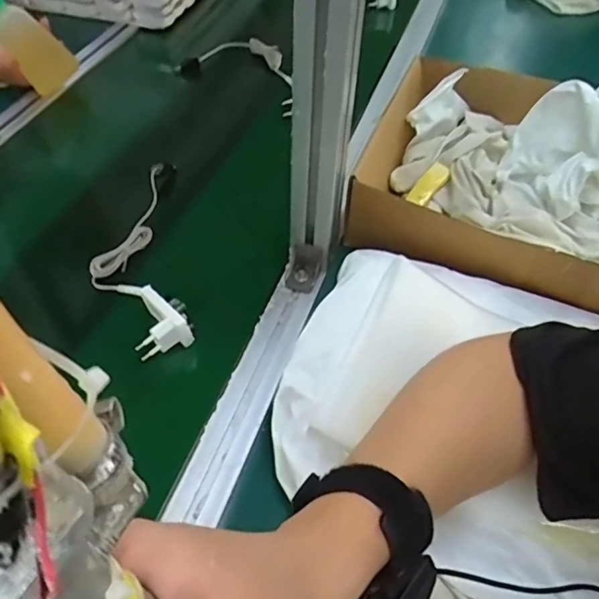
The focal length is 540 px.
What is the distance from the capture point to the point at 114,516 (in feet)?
0.506

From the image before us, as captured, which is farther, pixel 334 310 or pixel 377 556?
pixel 334 310

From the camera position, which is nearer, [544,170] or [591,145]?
[591,145]

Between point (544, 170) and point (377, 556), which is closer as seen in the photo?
point (377, 556)

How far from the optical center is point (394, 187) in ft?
1.939

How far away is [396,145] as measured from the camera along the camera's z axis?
2.006 feet

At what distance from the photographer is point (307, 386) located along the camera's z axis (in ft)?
1.348

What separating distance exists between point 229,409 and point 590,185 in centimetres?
40.5

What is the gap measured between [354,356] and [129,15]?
775 mm

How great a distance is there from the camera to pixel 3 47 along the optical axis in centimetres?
68.8

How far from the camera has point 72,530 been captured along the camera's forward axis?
12.2 centimetres

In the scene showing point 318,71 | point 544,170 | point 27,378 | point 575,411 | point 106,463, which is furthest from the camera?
point 544,170

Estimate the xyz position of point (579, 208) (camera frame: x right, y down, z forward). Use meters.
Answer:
(0.274, -0.089, 0.523)

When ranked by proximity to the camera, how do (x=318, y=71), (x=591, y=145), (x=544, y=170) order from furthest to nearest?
1. (x=544, y=170)
2. (x=591, y=145)
3. (x=318, y=71)

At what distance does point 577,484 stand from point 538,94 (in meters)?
0.480

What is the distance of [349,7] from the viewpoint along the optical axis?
1.143 ft

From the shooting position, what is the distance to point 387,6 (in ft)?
3.180

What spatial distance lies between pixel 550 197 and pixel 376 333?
0.258 metres

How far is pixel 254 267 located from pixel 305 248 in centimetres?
35.2

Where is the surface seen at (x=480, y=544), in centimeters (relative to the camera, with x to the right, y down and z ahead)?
(12.3, 16.6, 36.3)

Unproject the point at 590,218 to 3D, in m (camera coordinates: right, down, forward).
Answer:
(0.281, -0.078, 0.516)

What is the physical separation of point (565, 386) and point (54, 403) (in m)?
0.274

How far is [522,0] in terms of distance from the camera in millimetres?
1031
